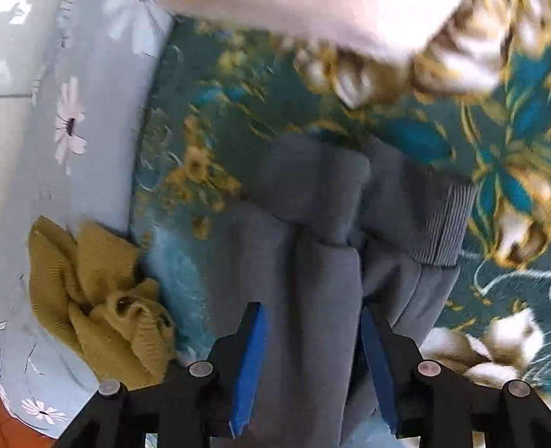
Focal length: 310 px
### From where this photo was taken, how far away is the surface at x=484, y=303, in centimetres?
16.8 centimetres

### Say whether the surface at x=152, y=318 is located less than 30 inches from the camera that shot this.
yep

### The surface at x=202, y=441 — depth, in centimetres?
5.5 centimetres

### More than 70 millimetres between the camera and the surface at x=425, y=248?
yep

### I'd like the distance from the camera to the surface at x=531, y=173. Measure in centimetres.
13.8 centimetres

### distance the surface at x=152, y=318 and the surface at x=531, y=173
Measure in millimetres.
406 millimetres

